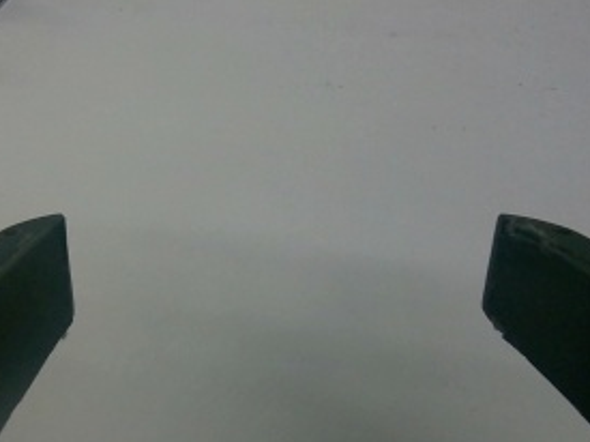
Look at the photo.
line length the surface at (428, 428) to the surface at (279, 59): 0.176 m
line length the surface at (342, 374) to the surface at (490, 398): 0.042 m
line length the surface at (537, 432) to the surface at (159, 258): 0.128 m
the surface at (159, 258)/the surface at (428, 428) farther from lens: the surface at (159, 258)
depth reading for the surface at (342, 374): 0.147 m
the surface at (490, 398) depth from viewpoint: 0.146 m
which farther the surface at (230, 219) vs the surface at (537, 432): the surface at (230, 219)
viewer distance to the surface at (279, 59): 0.235 m
